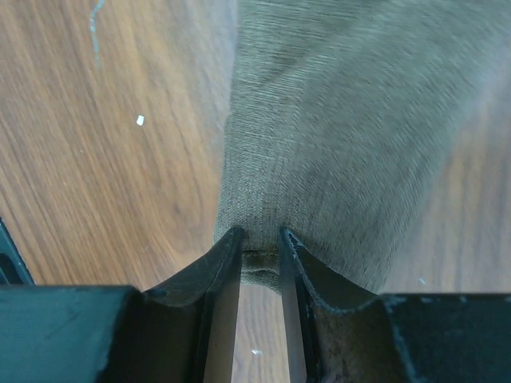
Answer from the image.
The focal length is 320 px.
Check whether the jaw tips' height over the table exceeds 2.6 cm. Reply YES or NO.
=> NO
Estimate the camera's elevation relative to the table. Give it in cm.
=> 13 cm
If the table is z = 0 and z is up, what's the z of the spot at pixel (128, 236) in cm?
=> 0 cm
